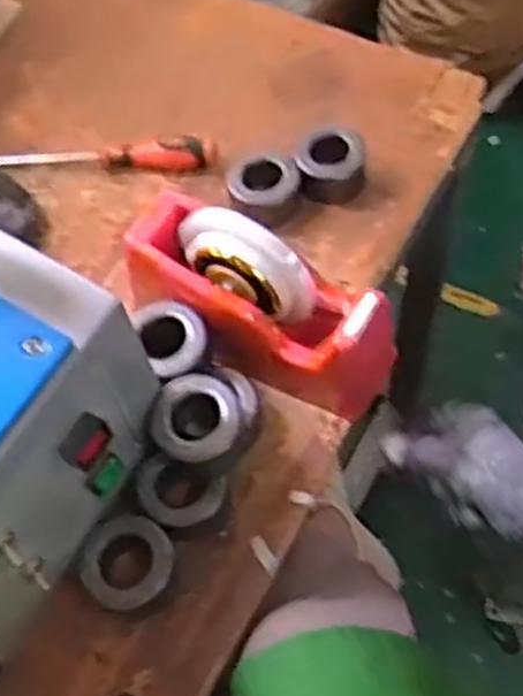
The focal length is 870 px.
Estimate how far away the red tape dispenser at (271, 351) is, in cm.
63.1
